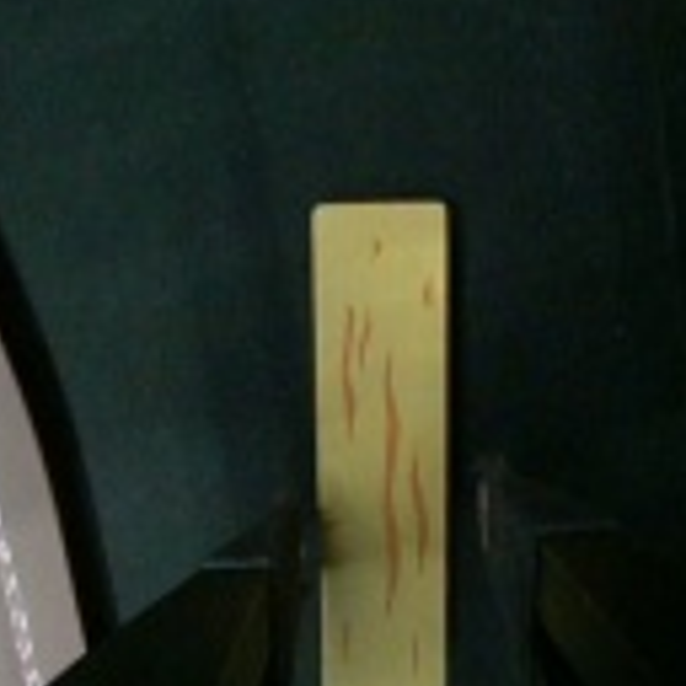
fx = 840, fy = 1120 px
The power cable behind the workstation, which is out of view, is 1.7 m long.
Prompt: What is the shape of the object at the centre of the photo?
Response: It is a long, narrow rectangle with slightly rounded corners.

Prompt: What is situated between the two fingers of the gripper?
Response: A yellow piece with reddish streaks

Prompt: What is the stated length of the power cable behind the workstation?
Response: The power cable is 1.7 m long.

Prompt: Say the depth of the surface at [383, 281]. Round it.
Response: 17 centimetres.

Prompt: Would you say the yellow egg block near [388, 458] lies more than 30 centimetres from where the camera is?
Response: No.

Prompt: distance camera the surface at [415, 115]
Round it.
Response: 18 centimetres.

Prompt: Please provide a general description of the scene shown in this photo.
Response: A pale yellow piece with reddish streaks lies against a dark green background, with dark gripper fingers visible on either side of it. Part of a light greyish object with a dark curved border appears at the left edge.

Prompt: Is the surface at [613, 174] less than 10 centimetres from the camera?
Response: No.

